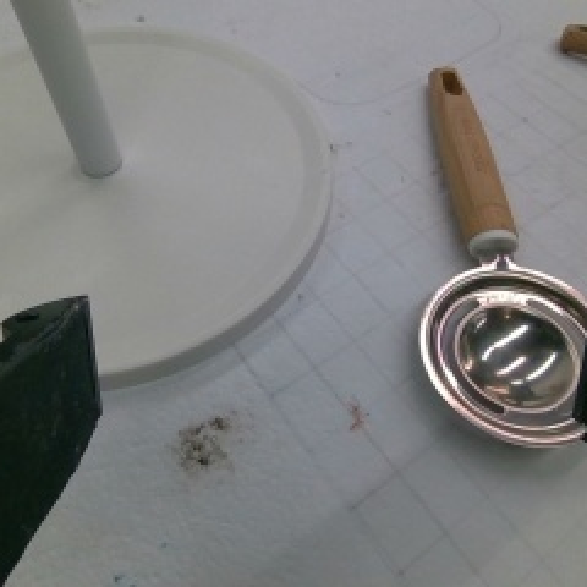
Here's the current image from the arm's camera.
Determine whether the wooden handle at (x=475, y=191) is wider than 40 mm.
nope
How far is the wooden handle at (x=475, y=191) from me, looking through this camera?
227 mm
